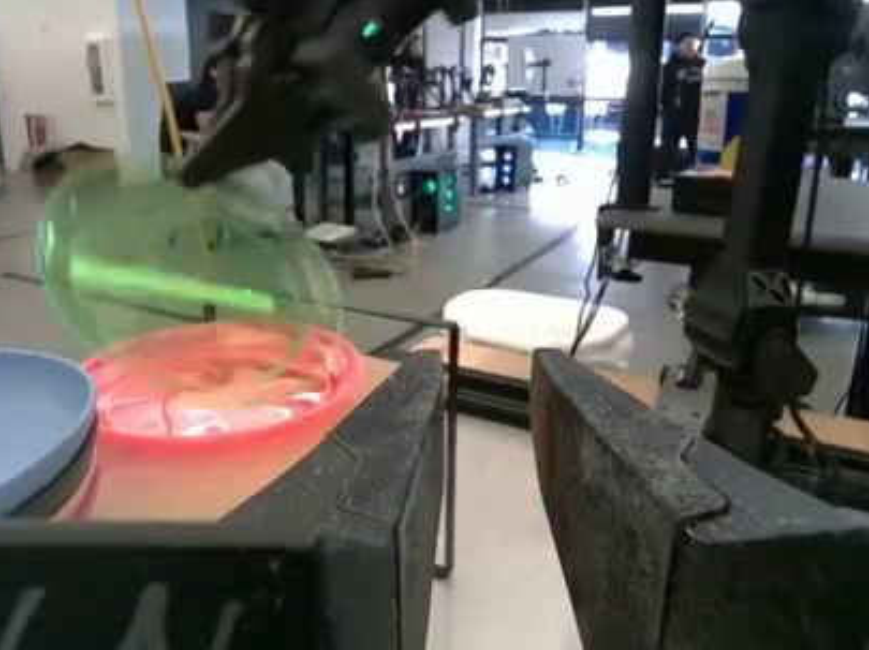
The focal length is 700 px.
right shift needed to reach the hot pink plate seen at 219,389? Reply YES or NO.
NO
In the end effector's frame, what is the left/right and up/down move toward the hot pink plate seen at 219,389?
132 millimeters to the left, then 147 millimeters down
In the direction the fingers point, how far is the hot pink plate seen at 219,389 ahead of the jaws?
About 259 millimeters
